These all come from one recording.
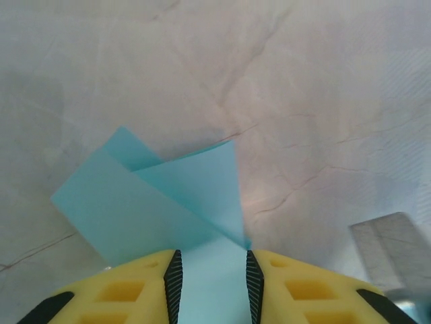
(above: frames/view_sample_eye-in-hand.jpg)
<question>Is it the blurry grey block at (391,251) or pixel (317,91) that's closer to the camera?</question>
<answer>The blurry grey block at (391,251)</answer>
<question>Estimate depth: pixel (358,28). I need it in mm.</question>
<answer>172 millimeters</answer>
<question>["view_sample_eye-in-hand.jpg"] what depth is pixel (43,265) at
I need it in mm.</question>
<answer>83 millimeters</answer>
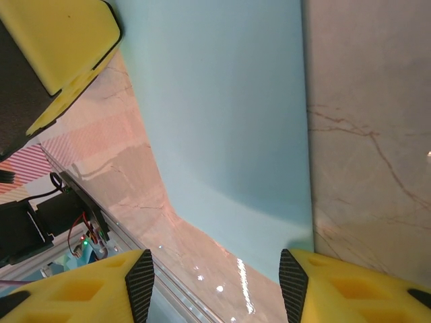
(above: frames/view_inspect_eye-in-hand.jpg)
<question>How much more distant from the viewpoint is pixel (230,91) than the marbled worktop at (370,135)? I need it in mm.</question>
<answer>26 millimeters</answer>
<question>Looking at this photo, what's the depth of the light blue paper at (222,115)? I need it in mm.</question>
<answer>90 millimeters</answer>
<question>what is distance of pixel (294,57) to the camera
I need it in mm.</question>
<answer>62 millimeters</answer>
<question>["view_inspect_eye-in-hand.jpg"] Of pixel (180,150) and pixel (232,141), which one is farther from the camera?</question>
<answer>Pixel (180,150)</answer>
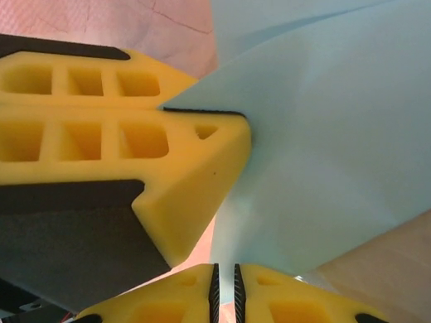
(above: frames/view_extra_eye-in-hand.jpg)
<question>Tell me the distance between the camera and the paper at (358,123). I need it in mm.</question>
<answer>66 millimeters</answer>
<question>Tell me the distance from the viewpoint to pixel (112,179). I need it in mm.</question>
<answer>61 millimeters</answer>
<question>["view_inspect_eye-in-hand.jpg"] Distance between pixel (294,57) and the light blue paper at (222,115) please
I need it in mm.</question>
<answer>34 millimeters</answer>
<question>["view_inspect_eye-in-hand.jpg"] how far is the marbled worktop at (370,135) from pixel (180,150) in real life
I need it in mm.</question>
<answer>83 millimeters</answer>
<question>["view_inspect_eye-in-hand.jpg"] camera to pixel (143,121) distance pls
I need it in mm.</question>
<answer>140 millimeters</answer>
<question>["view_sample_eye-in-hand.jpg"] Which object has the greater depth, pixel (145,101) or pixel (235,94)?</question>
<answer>Pixel (235,94)</answer>
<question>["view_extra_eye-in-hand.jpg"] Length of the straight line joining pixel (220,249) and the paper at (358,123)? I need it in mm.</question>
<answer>63 millimeters</answer>
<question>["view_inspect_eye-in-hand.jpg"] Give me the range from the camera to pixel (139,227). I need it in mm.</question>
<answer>253 millimeters</answer>
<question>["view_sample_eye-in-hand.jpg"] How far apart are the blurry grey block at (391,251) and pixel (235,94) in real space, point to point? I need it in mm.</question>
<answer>87 millimeters</answer>
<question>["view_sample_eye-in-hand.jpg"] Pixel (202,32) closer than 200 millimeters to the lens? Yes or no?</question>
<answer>Yes</answer>
